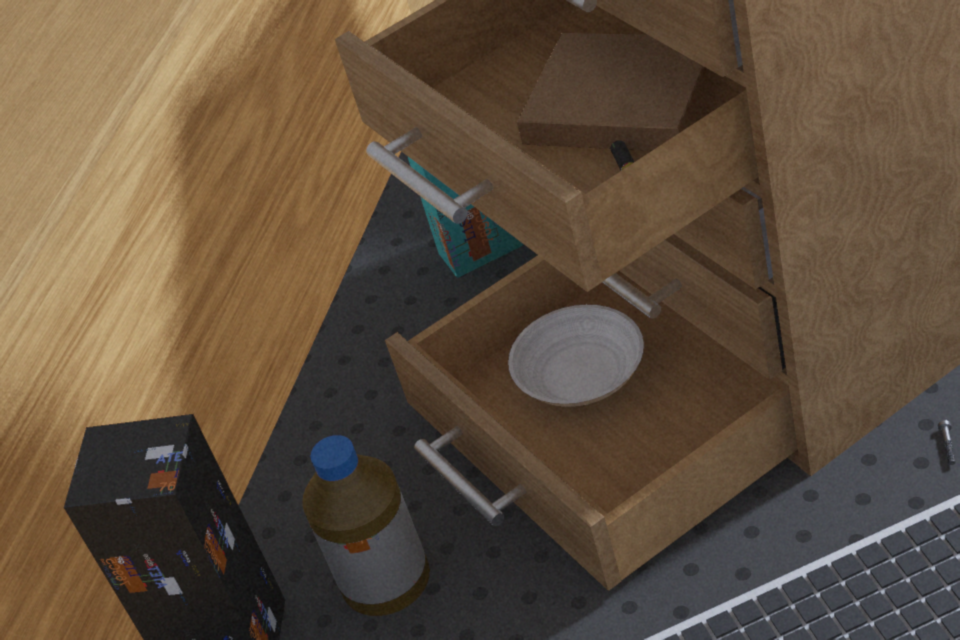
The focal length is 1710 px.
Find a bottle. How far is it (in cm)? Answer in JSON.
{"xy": [364, 529], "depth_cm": 117.5}
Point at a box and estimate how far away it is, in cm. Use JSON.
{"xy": [171, 533], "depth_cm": 110.8}
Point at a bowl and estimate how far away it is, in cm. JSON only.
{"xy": [576, 355], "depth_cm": 136.0}
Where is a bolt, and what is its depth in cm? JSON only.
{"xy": [947, 440], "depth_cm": 123.0}
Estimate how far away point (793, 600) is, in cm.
114.9
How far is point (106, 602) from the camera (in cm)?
156.8
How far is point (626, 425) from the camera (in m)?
1.30
